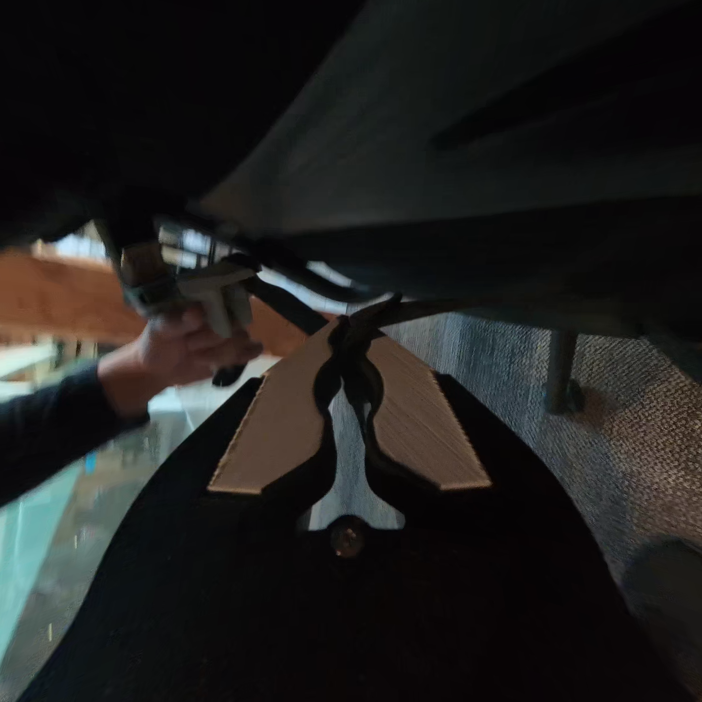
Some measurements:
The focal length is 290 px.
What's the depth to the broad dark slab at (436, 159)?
10.5 cm
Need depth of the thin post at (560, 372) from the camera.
45.9 cm
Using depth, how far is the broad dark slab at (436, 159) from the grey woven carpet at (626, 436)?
59.1 cm
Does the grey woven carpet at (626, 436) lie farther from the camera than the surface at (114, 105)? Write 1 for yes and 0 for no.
1
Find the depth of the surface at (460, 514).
5.9 cm
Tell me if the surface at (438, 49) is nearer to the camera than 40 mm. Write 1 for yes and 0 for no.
0
